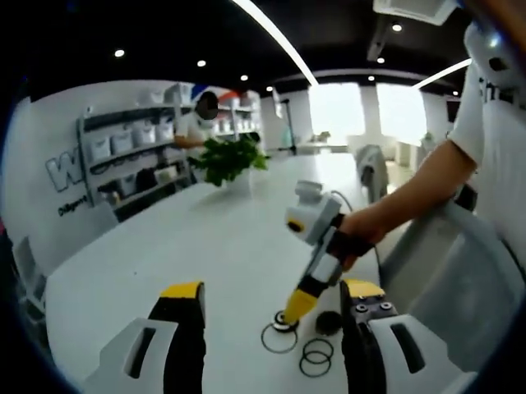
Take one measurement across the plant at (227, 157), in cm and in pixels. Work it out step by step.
Physical size ≈ 30.6 cm
Opposite edges: (197, 168), (256, 147)
Size in pixels = √((256 - 197)² + (168 - 147)²) = 63 px
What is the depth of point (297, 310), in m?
0.17
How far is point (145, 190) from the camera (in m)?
1.78
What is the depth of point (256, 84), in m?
4.15
